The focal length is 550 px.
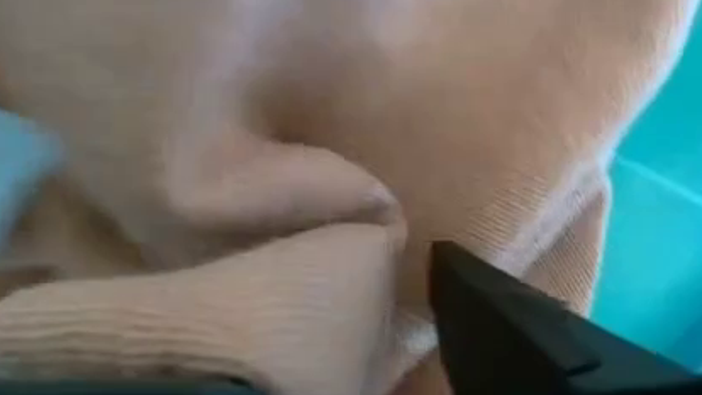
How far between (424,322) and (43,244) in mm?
80

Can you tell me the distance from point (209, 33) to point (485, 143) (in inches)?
2.38

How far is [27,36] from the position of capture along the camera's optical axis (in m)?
0.10

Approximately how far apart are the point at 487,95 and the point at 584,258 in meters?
0.04

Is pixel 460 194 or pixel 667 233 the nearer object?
pixel 460 194

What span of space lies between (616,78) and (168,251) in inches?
3.97

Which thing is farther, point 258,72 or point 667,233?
point 667,233

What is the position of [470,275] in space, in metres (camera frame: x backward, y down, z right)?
(-0.090, 0.012, 0.019)

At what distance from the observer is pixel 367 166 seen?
4.63 inches

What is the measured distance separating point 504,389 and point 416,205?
4.8 centimetres

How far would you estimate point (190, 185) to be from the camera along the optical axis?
0.10 meters

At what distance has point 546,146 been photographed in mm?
116

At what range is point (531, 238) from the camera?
115 mm

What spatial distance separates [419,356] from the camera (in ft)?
0.38

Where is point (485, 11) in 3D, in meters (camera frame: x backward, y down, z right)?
(-0.121, -0.041, 0.030)

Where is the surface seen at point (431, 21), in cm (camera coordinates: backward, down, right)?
(-11.9, -3.8, 1.7)

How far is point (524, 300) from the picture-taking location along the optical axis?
0.08 m

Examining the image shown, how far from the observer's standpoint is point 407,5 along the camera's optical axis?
11.6 cm

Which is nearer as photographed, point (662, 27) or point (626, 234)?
point (662, 27)

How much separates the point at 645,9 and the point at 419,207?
0.217 ft

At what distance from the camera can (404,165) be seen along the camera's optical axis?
11.7cm
